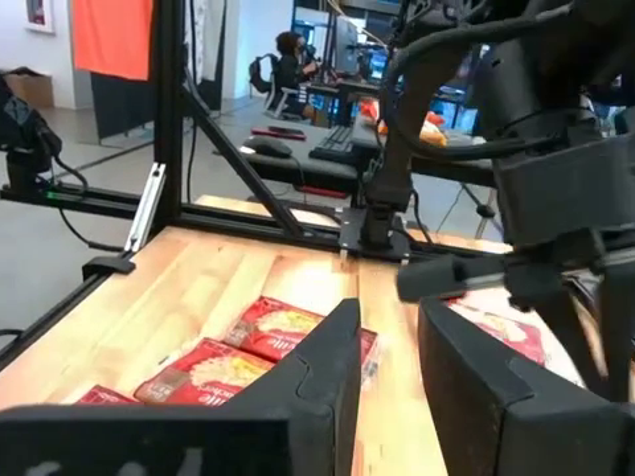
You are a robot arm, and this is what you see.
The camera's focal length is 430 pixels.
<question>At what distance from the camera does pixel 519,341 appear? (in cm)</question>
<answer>55.9</answer>
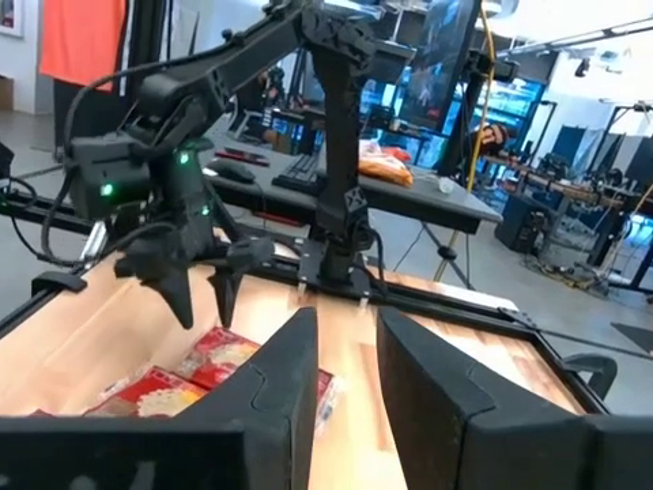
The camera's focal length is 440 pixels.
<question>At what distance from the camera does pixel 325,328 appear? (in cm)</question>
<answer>64.2</answer>
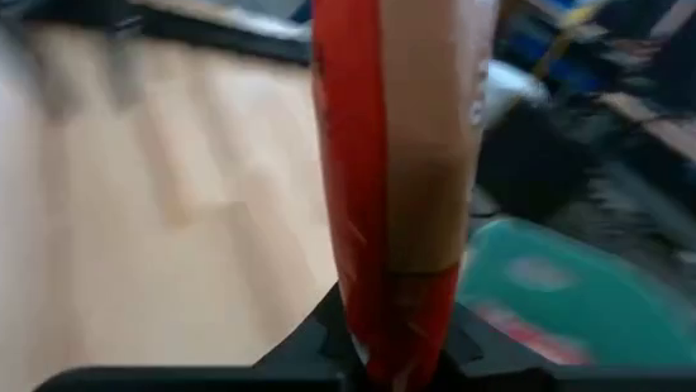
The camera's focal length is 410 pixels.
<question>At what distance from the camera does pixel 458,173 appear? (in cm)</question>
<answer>5.3</answer>
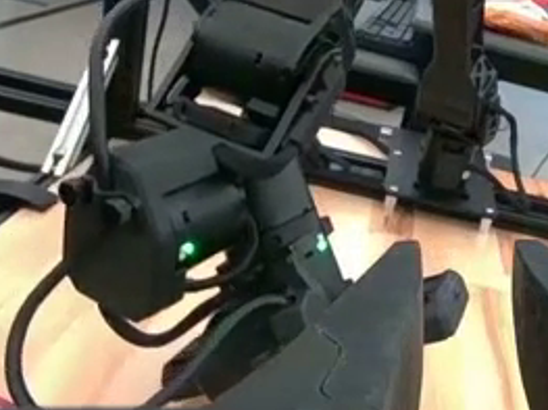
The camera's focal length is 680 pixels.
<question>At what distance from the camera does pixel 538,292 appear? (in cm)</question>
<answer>8.8</answer>
